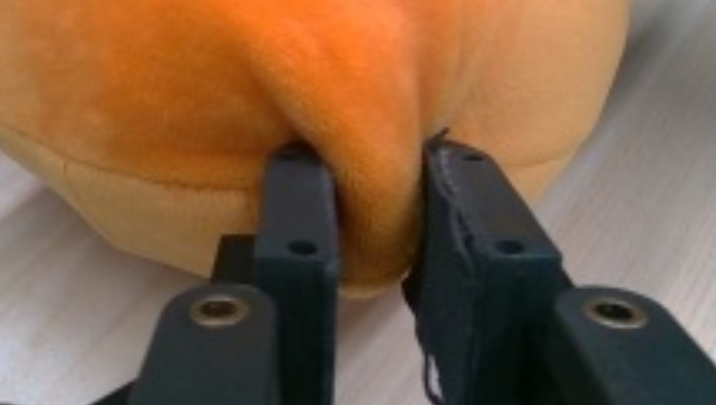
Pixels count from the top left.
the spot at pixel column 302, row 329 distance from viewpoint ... 76 mm
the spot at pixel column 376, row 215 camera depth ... 96 mm
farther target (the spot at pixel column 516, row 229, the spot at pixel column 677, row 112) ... The spot at pixel column 677, row 112
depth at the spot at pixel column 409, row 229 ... 98 mm
